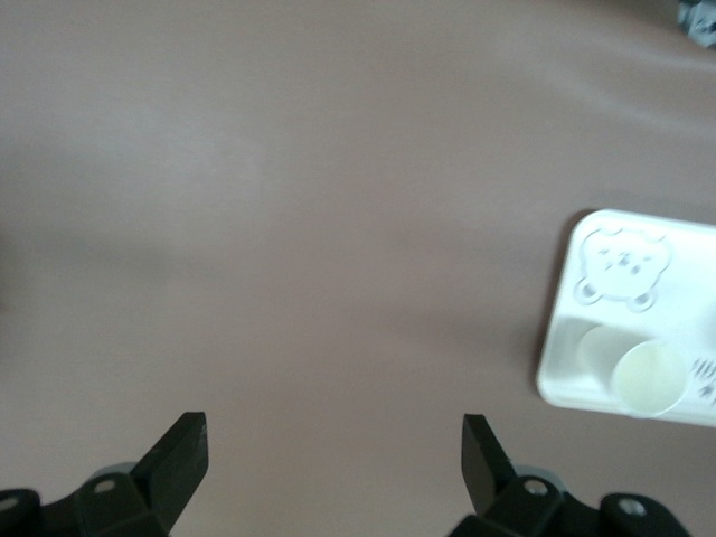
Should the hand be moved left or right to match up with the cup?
Right.

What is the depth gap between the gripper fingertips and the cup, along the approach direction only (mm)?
250 mm.

